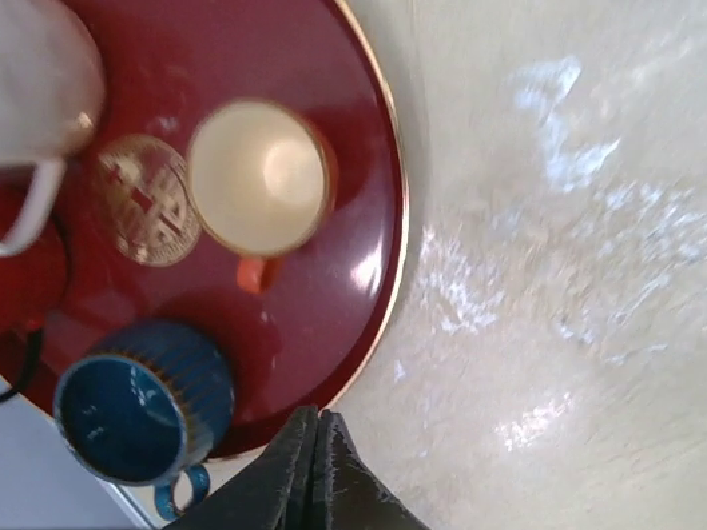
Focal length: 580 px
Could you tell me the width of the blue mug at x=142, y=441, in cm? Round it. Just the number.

8

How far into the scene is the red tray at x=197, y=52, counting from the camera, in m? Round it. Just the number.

0.28

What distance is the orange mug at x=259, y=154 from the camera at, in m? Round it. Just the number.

0.25

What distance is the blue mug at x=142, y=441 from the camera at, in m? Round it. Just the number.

0.33

